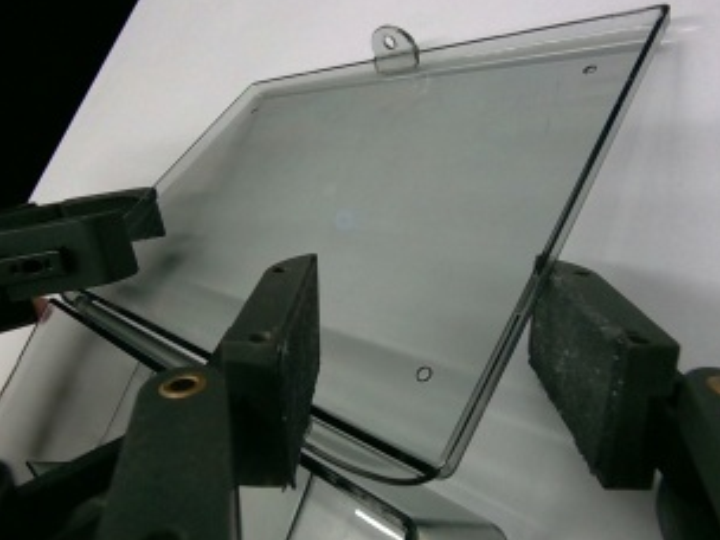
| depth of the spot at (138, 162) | 32cm |
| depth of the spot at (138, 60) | 41cm |
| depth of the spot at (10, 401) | 30cm |
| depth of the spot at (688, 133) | 11cm |
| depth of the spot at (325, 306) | 16cm |
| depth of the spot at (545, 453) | 11cm |
